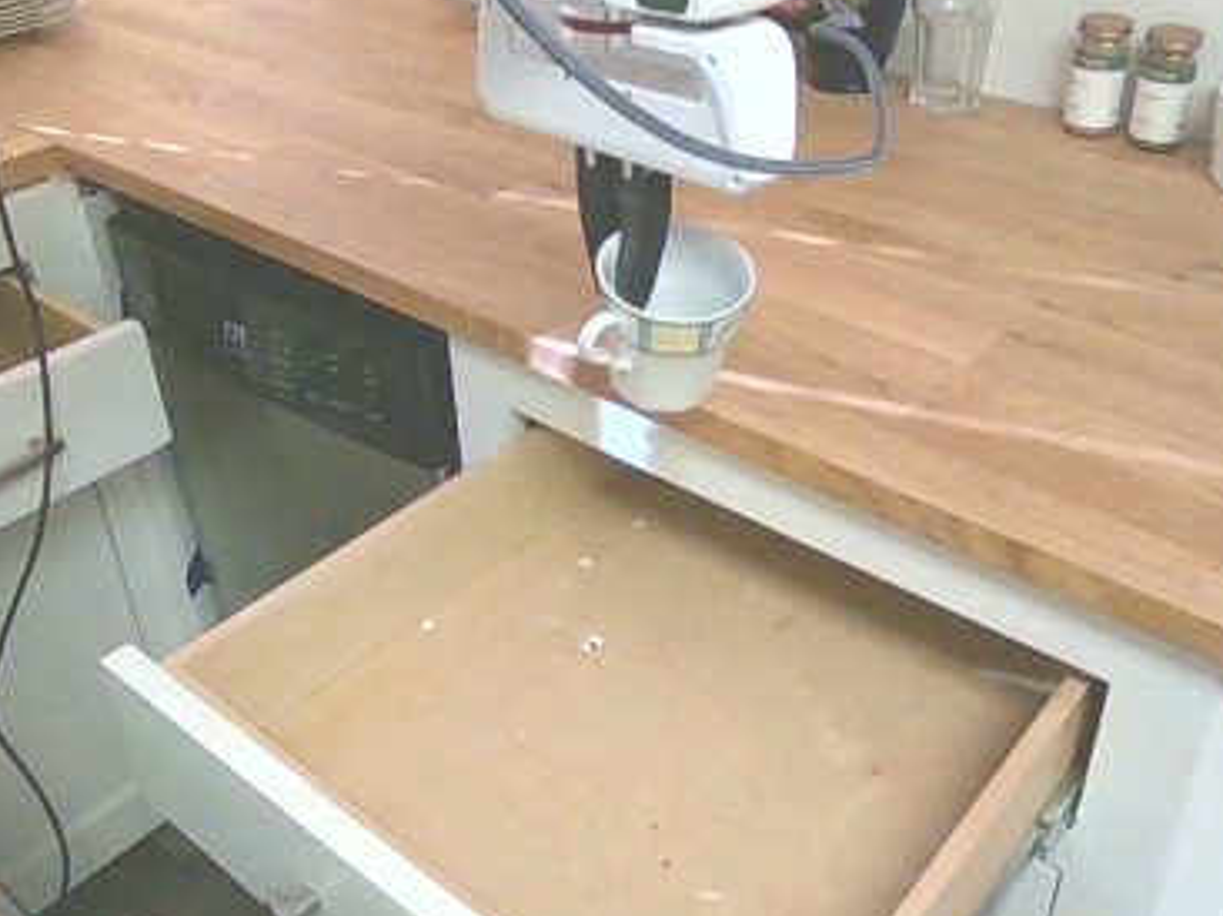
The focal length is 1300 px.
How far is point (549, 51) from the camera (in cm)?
67.4
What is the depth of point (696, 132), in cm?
61.5
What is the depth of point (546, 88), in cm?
68.2
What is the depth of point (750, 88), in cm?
58.5
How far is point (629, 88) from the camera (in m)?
0.637
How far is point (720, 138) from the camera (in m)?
0.605
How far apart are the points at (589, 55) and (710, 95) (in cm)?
8.4
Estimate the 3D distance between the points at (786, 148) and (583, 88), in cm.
11.6
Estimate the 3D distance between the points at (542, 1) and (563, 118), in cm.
5.9
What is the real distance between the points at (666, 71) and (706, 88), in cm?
2.8
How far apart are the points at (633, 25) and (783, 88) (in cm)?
7.6
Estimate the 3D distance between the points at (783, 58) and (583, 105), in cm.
11.7
